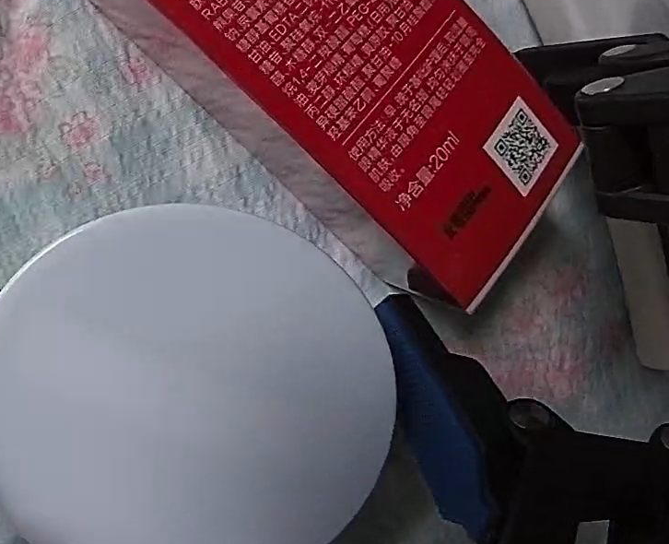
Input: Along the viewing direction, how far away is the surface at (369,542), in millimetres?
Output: approximately 128 millimetres
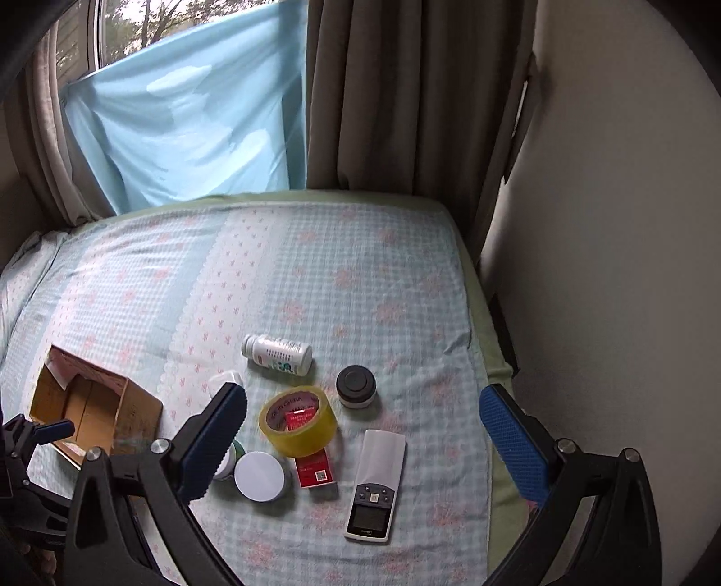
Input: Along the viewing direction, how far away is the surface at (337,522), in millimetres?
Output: approximately 275 millimetres
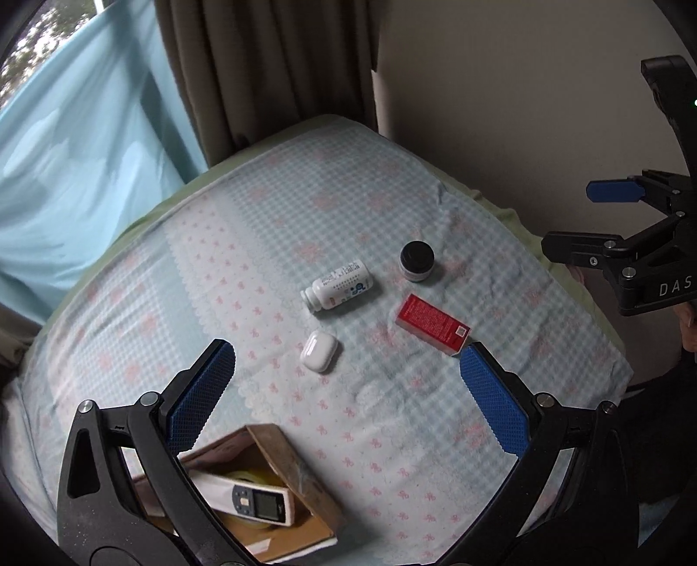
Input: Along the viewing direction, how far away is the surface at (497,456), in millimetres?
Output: approximately 279 millimetres
